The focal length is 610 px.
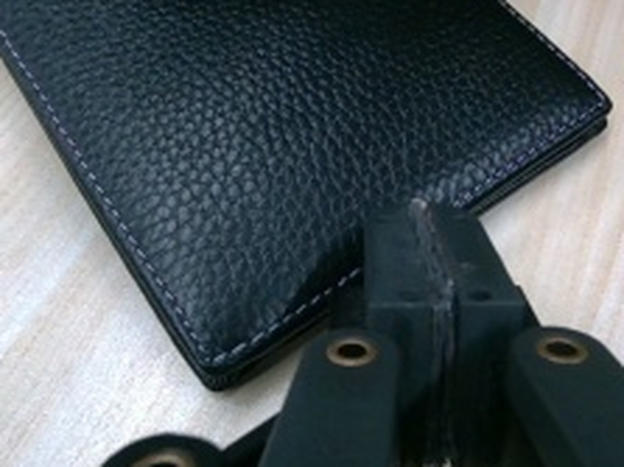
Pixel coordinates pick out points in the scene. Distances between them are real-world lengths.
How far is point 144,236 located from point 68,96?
0.036m

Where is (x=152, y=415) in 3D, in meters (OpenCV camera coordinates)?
(-0.028, 0.032, 0.110)

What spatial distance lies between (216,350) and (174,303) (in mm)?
11

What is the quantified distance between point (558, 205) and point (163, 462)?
10.0 centimetres

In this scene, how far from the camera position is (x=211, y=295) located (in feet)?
0.358

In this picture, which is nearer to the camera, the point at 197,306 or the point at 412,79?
the point at 197,306

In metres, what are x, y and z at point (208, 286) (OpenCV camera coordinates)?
(-0.018, 0.009, 0.110)

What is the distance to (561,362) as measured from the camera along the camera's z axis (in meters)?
0.063

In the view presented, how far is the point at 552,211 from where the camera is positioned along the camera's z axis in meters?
0.127

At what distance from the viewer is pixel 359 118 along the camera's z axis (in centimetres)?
12.4

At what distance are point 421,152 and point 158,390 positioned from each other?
67 mm

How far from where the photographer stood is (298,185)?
0.387 ft

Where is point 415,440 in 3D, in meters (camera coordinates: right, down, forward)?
(0.013, 0.026, 0.075)

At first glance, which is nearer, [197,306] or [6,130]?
[197,306]

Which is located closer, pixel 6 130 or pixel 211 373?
pixel 211 373

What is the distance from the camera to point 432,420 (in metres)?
0.075

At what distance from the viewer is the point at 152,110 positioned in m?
0.125

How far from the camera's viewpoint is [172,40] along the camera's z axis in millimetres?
133

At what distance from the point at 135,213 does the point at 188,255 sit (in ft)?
0.044

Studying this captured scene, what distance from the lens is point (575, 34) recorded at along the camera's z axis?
15.2 cm
